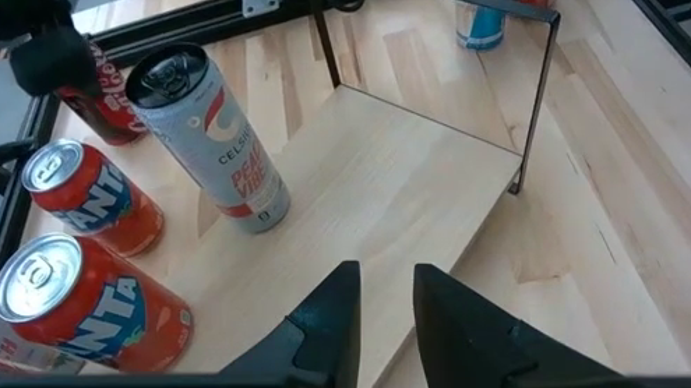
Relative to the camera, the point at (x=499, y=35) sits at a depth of 19.5 in.
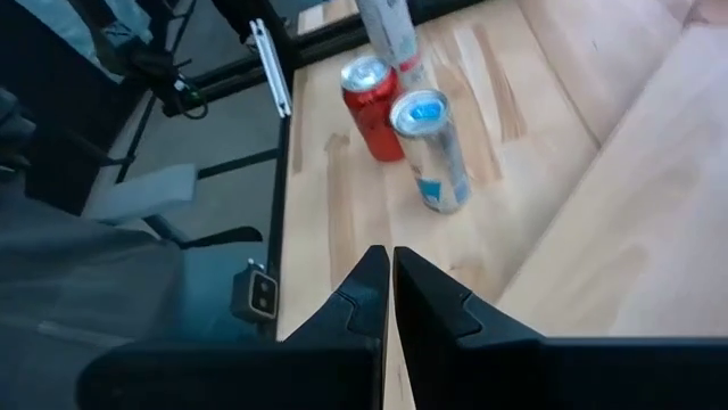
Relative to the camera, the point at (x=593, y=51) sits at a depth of 17.9 in.
